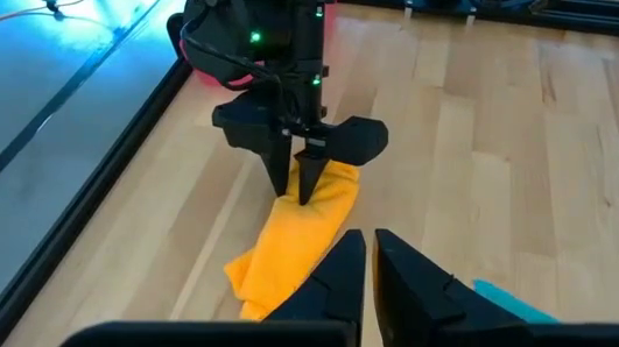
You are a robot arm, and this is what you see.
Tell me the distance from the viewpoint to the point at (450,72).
0.568 m

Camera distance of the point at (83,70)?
2.050 m

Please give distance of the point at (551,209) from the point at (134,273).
0.471 m

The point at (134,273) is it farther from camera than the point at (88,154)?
No

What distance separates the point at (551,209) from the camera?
0.418 m

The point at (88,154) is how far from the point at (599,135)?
1.805 m

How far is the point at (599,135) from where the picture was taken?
0.479 m

